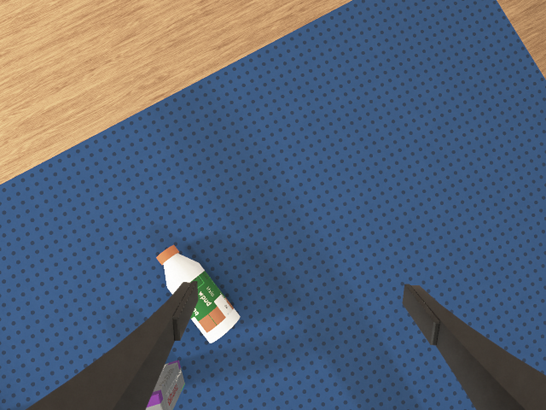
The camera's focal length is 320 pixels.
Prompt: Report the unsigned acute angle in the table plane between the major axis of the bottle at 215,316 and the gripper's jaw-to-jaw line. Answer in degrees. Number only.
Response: 51

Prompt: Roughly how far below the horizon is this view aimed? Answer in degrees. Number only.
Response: 85

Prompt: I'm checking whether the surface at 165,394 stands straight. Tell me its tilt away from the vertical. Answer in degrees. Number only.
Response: 0

